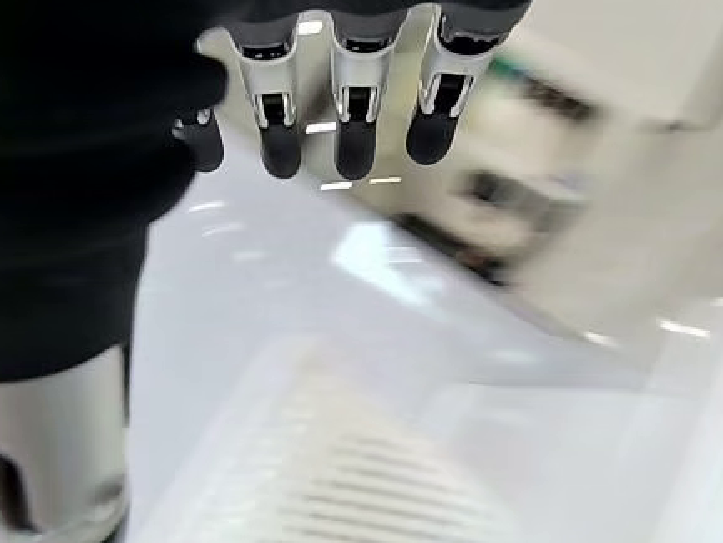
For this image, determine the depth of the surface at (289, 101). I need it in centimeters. Around 17.5 cm.
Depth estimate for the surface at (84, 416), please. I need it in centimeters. Around 7.5 cm.
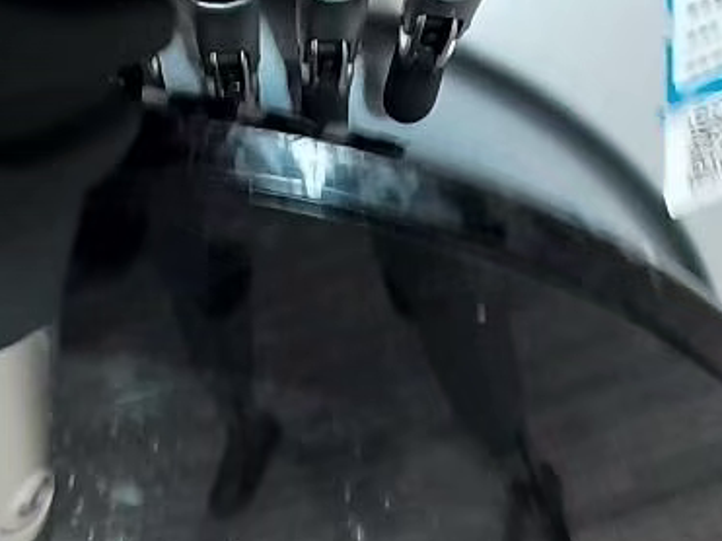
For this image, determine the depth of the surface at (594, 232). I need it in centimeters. Around 16.4 cm.
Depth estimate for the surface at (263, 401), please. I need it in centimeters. Around 17.5 cm.
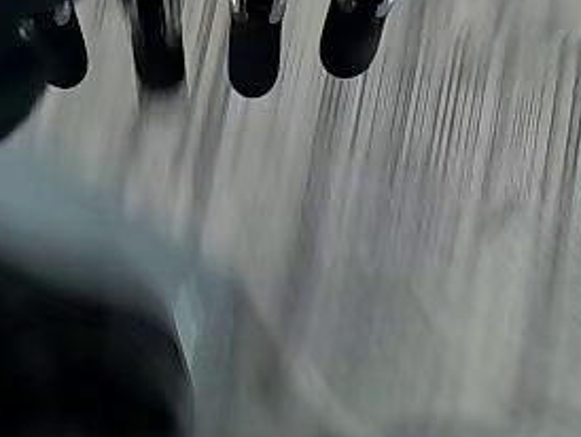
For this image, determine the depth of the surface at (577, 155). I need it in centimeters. Around 66.4 cm.
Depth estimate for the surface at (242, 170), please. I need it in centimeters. Around 70.2 cm.
